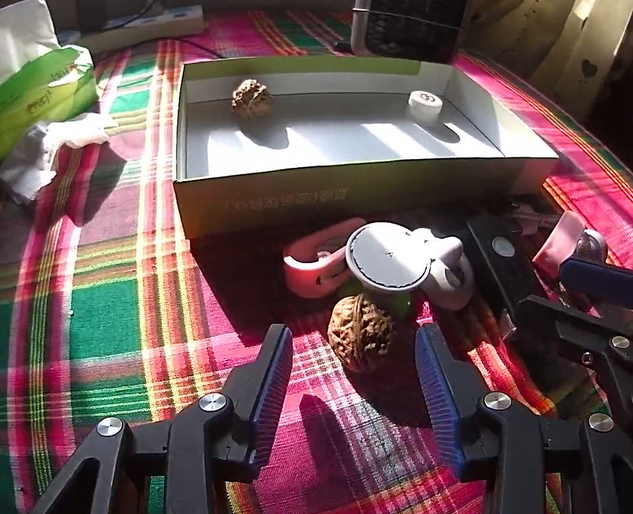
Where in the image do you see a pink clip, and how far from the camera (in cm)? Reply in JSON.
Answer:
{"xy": [312, 264], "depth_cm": 14.2}

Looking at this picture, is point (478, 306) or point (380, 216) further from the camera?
point (380, 216)

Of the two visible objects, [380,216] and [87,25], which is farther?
[87,25]

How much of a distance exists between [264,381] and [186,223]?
94 millimetres

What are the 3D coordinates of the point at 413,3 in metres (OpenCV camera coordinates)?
(0.087, -0.245, 0.273)

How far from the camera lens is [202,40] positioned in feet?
1.164

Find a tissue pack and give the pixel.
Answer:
[21,90]

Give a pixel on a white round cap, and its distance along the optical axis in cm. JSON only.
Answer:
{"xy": [425, 107], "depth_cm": 25.1}

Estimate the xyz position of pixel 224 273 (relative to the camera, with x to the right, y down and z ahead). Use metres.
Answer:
(-0.042, 0.008, 0.160)

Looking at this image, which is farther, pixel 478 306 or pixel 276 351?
pixel 478 306

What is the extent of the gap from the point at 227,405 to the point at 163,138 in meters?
0.200

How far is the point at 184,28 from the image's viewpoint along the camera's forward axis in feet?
1.175

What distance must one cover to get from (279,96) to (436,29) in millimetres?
178

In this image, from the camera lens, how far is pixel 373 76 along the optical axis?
27.4 cm

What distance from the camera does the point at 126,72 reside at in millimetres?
289

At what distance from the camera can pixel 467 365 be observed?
0.090 m

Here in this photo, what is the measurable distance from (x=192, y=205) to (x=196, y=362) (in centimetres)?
6.6

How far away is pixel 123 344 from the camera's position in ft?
0.433

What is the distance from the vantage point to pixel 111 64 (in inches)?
12.04

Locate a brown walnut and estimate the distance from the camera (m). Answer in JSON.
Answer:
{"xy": [362, 334], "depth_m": 0.123}

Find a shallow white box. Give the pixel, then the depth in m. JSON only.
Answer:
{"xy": [353, 190], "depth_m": 0.172}

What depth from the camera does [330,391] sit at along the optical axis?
13.1cm

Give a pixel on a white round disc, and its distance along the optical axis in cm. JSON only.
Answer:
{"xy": [388, 262], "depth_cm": 13.4}
